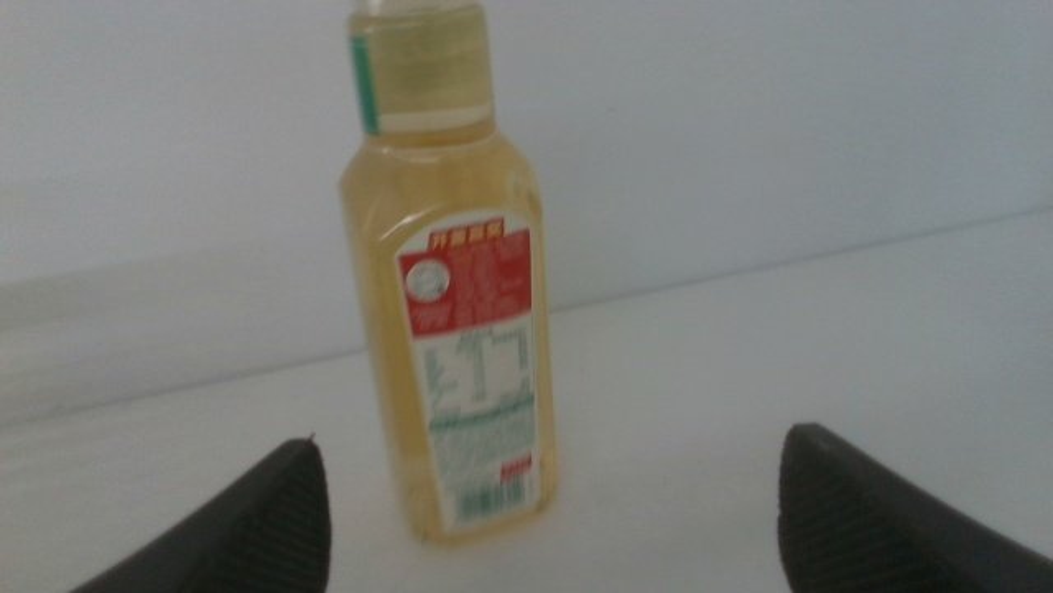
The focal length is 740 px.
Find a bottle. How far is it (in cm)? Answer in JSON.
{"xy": [436, 183], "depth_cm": 21.0}
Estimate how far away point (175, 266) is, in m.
0.364
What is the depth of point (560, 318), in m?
0.433
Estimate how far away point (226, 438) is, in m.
0.341
